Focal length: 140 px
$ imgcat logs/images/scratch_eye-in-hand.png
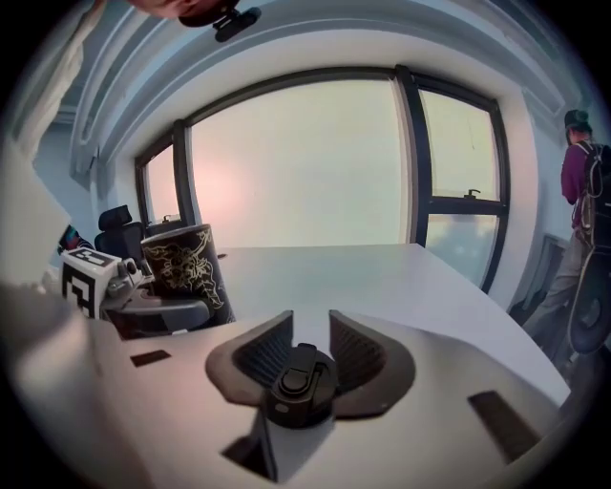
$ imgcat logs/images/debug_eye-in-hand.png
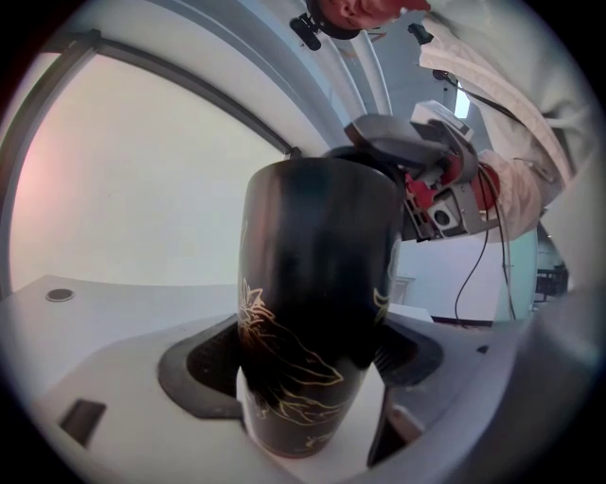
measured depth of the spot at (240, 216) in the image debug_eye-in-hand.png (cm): 86.4
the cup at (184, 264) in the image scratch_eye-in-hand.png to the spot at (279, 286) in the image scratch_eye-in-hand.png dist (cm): 25.5
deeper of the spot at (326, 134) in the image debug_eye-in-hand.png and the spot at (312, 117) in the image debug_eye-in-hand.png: spot at (326, 134) in the image debug_eye-in-hand.png
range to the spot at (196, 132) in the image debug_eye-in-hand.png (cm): 57.0
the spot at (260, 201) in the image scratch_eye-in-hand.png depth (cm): 94.7
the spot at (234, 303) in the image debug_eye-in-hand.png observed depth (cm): 34.9
